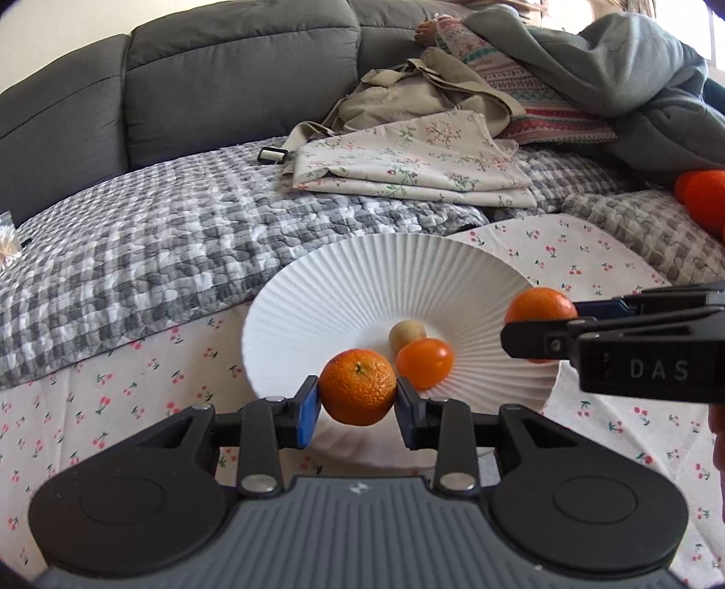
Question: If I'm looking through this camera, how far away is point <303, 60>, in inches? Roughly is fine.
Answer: 24 in

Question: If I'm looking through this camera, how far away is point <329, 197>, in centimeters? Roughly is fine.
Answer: 35 cm

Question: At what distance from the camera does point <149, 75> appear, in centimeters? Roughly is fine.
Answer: 54 cm

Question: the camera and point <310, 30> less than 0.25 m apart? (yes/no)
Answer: No

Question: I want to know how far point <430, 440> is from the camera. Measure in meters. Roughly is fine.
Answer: 0.10 m

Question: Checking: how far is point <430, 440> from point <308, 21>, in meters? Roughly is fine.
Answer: 0.89 m

